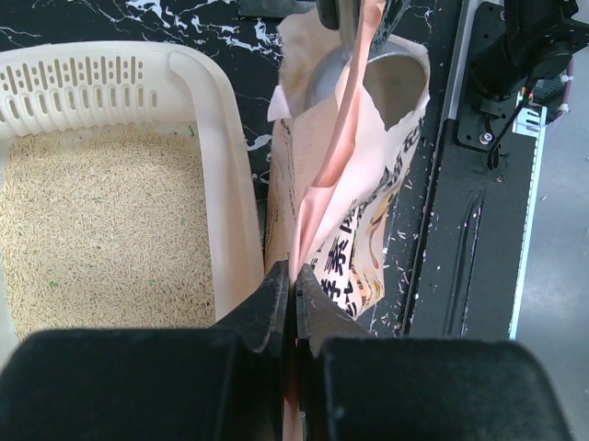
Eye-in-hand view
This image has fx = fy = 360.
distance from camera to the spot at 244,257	0.30m.
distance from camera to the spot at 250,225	0.32m.
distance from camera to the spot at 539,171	0.45m.
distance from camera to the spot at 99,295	0.36m.
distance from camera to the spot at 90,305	0.36m.
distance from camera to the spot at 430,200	0.44m.
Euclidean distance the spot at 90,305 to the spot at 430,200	0.40m.
